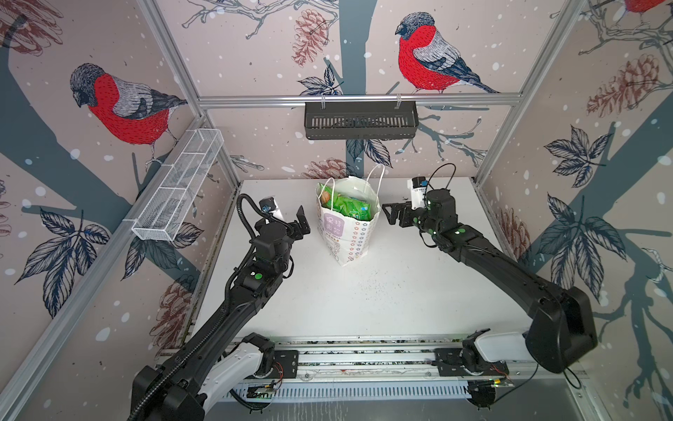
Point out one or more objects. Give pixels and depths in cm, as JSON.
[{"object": "printed white paper bag", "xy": [347, 218], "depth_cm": 77.8}, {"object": "large green chip bag", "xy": [329, 199], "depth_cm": 84.5}, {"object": "white wire mesh basket", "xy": [162, 217], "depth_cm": 70.9}]
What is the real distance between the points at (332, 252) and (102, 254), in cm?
61.8
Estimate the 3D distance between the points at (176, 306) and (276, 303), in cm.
32.2
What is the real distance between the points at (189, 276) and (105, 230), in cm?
36.7
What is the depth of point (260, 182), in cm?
124.2
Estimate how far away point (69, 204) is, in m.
0.53
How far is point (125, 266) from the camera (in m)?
0.66
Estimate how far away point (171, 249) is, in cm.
83.0
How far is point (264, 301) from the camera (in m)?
0.54
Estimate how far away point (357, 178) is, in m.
0.88
